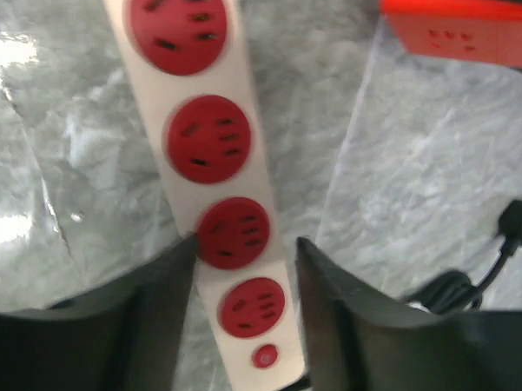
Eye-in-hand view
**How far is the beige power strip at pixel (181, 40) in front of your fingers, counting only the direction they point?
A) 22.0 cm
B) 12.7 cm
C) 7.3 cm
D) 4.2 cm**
D)

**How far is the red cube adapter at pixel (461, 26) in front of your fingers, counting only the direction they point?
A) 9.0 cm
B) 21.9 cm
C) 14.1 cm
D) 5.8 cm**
D)

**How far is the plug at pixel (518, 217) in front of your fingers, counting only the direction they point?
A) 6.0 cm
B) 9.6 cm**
B)

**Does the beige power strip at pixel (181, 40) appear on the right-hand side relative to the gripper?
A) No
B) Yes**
A)

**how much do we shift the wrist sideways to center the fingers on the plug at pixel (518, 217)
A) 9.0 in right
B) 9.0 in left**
A)

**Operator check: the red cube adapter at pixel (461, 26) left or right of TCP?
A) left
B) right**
B)

